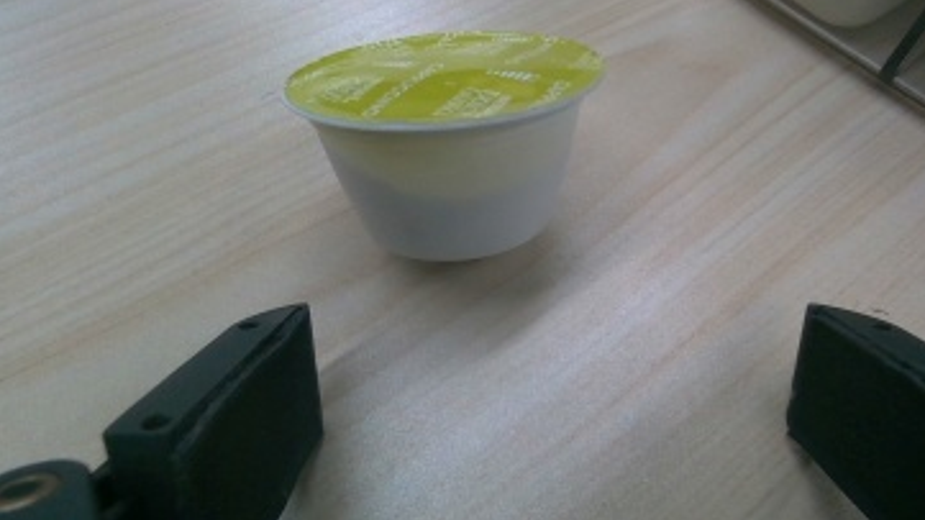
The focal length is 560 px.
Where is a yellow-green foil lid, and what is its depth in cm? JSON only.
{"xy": [439, 80], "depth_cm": 8.9}
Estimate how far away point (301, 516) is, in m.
0.09
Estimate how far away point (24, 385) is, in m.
0.10
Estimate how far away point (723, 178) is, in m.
0.13
